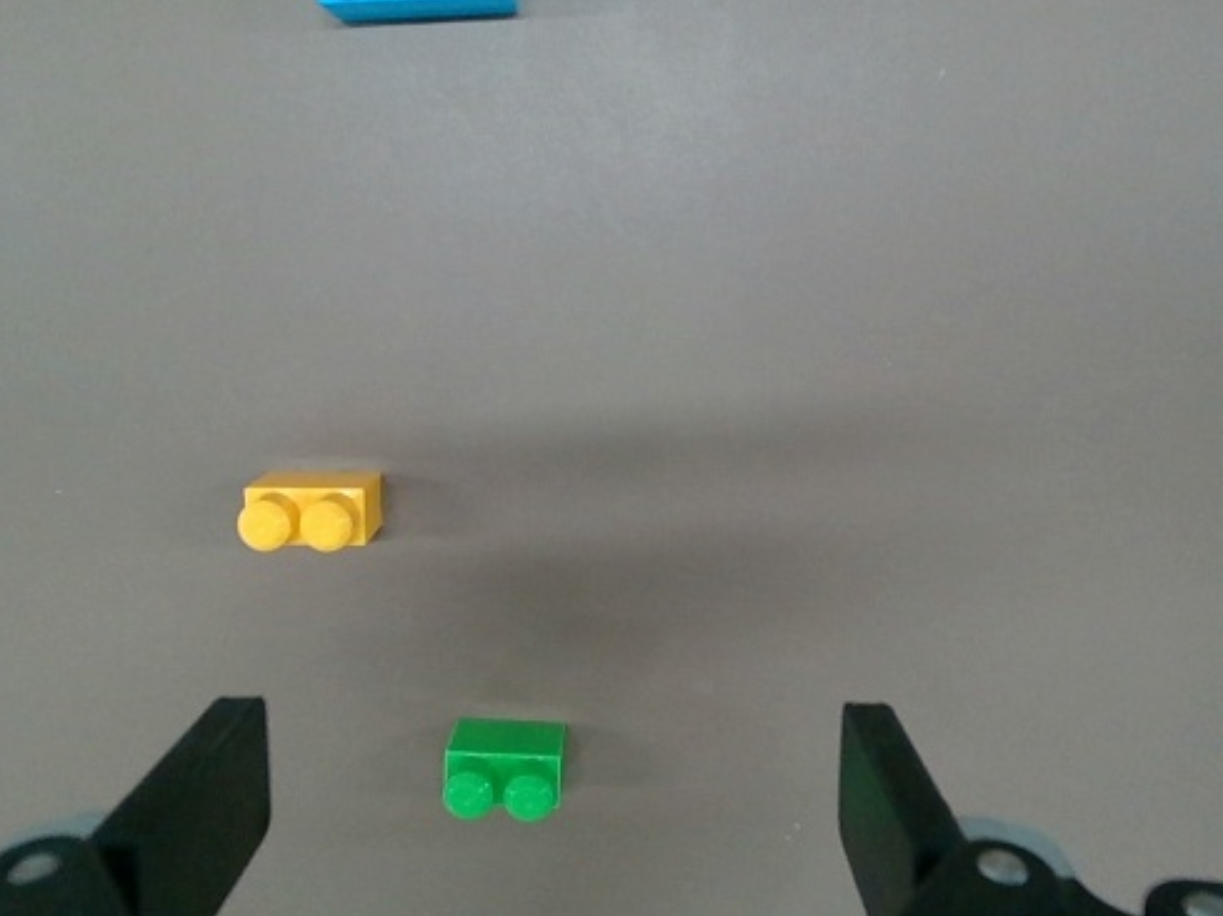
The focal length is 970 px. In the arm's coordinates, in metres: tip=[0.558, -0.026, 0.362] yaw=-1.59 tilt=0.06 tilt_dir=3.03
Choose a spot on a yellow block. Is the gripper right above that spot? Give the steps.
Yellow block: at (326, 509)
Spot straight below the gripper: (605, 369)
Error right in the image: about -0.139 m
Error up in the image: about -0.059 m
Image right, in the arm's axes = (cos(yaw), sin(yaw)) = (cos(-1.59), sin(-1.59)) = (-0.019, -1.000)
Image up, in the arm's axes = (-sin(yaw), cos(yaw)) = (1.000, -0.019)
Move = error right * image right + error up * image up = -0.139 * (-0.019, -1.000) + (-0.059) * (1.000, -0.019) = (-0.056, 0.140) m
Target = tip + move = (0.558, -0.026) + (-0.056, 0.140) = (0.502, 0.114) m
Distance to move = sqrt((-0.056)^2 + 0.140^2) = 0.151 m
Lined up (within 0.02 m)? 0.151 >= 0.02, so no
